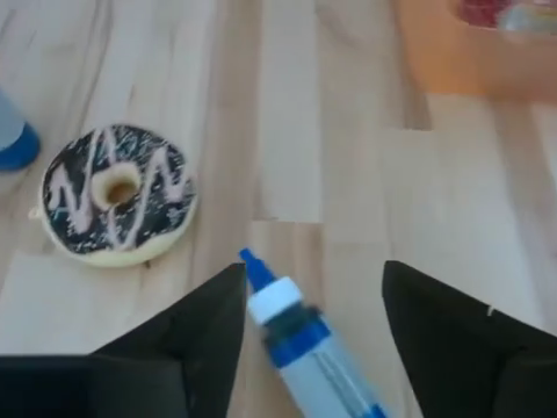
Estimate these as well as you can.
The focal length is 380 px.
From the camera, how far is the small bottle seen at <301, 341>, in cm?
17.8 centimeters.

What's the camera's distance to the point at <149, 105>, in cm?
26.0 centimeters.

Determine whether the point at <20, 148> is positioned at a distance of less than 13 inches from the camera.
Yes.

